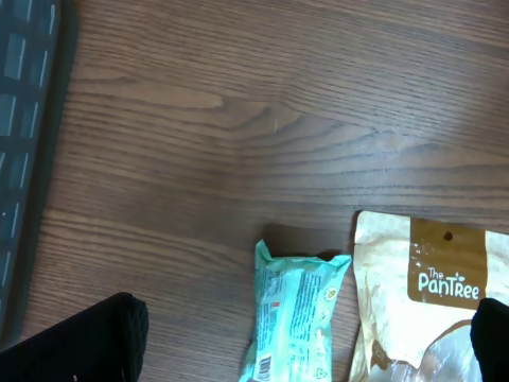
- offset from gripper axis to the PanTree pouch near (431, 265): right: 10 cm and down: 10 cm
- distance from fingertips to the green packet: 18 cm
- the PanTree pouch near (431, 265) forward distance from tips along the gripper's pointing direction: 15 cm
